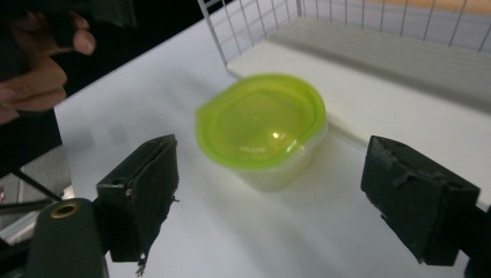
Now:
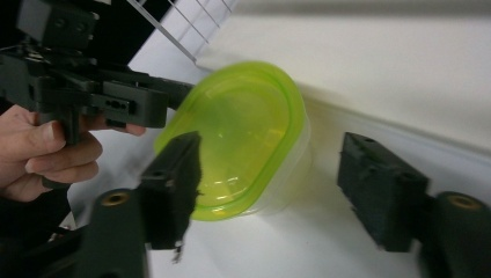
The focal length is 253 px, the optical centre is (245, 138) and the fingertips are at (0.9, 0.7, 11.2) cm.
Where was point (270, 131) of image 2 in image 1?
[292, 127]
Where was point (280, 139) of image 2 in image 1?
[298, 135]
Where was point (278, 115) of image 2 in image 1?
[304, 118]
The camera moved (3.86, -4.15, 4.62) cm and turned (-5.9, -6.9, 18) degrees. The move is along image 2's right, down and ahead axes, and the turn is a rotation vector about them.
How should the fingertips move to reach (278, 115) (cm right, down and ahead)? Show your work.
Match in image 1: (304, 118)
Lens distortion: small
Without the rotation = (304, 118) rotated by (5.9, 6.9, -18) degrees = (324, 67)
Disparity in y = 67 − 115 = -48 px
Pixels from centre = 67 − 138 = -71 px
Depth = (focal length × move down − pixels from centre × move ahead) ÷ disparity = (253 × (-4.15) − (-71) × 4.62) ÷ (-48) = (-1049.95 − (-328.02)) ÷ (-48) = -721.93 ÷ (-48) = 15.0 cm
Right of the camera = (x − centre x) × depth ÷ focal length = (278 − 245) × 15.0 ÷ 253 = 2.0 cm
Down from the camera = (y − centre y) × depth ÷ focal length = (115 − 138) × 15.0 ÷ 253 = -1.4 cm
From the fingertips = (right, down, depth) − fingertips = (2.0, -1.4, 15.0) − (0.9, 0.7, 11.2) = (1.1, -2.1, 3.8) cm
Between the fingers? no
